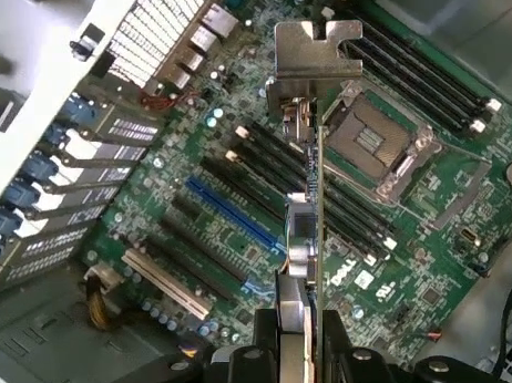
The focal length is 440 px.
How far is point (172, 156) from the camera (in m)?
0.369
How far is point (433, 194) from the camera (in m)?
0.356
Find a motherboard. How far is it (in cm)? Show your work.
Position in the image: (438, 169)
Endpoints: (179, 98), (457, 304)
Size in the image = sqrt((457 - 179)**2 + (304 - 98)**2) = 346 px
True size ~ 28.7 cm
Depth = focal length * true size / size in the image = 440 * 28.7 / 346 = 36.5 cm
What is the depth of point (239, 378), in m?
0.094
